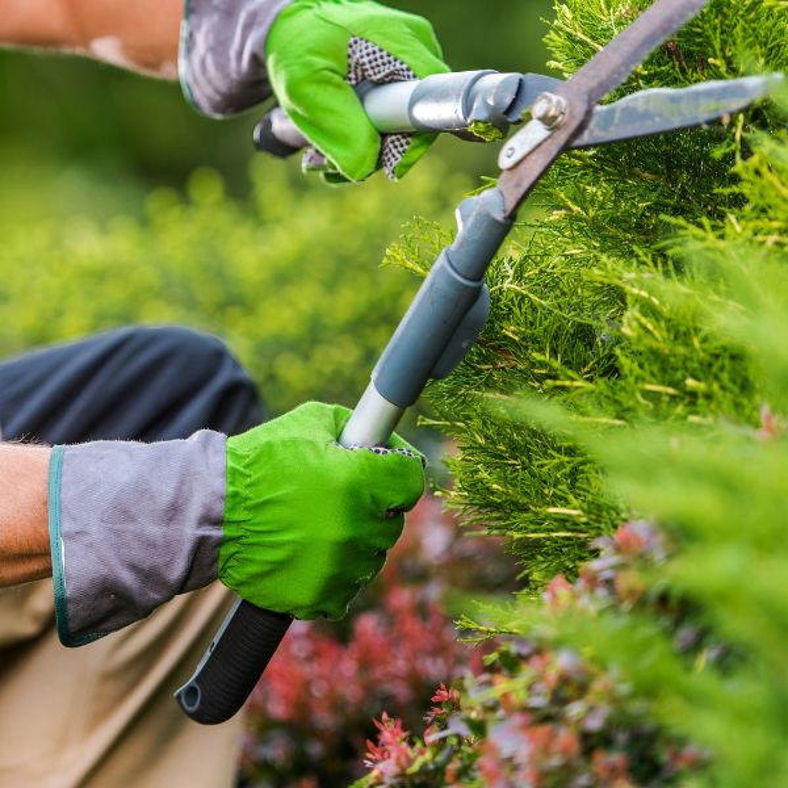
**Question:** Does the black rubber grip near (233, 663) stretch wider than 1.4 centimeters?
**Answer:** yes

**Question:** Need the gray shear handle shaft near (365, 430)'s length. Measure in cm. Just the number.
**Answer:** 30.3

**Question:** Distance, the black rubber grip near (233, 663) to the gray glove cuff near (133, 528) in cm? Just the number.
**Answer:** 9.8

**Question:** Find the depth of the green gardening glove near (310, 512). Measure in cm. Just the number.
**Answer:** 89.3

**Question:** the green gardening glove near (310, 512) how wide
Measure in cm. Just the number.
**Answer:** 11.1

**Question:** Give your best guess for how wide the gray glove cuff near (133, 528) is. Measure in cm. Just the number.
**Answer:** 9.7

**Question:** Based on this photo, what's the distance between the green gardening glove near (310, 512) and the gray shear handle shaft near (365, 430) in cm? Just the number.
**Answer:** 5.1

